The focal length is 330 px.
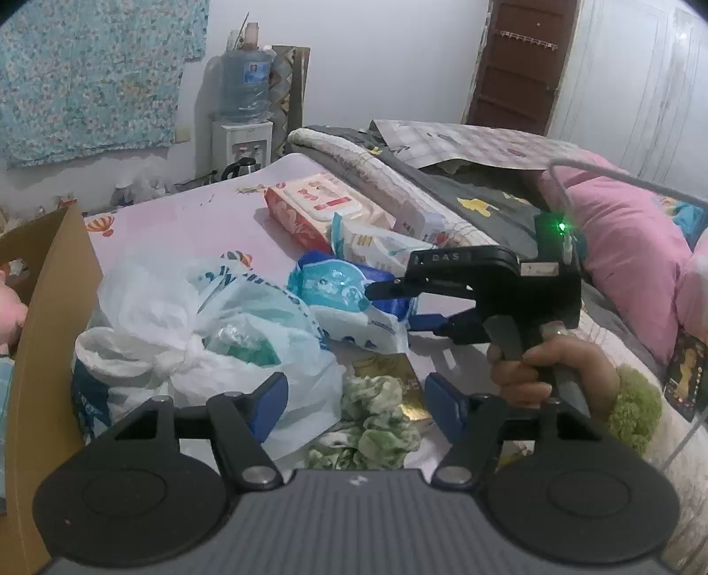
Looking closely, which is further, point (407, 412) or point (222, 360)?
point (407, 412)

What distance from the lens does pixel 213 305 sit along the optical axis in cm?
20.4

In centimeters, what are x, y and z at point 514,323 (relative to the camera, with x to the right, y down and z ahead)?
(12.7, 1.7, 24.7)

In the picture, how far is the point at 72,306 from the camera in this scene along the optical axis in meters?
0.23

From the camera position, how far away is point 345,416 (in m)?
0.24

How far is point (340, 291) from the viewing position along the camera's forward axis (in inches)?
12.62

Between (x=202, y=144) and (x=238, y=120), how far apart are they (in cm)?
30.3

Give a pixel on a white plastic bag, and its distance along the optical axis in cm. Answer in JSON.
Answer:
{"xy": [199, 335], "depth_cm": 18.3}

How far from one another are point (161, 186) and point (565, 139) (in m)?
2.76

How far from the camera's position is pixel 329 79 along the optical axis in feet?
5.58

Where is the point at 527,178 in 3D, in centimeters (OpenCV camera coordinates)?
(41.1, -29.9, 68.6)

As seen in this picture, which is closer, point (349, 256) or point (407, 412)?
point (407, 412)

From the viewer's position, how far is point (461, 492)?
5.6 centimetres

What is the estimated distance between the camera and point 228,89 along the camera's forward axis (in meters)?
1.31

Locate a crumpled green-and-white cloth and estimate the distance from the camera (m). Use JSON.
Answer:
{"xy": [375, 424], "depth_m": 0.212}

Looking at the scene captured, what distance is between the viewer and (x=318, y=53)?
154.4 cm

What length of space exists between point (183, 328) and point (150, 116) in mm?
1737

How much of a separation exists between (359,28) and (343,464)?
226.5 cm

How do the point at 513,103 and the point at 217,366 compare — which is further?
the point at 513,103
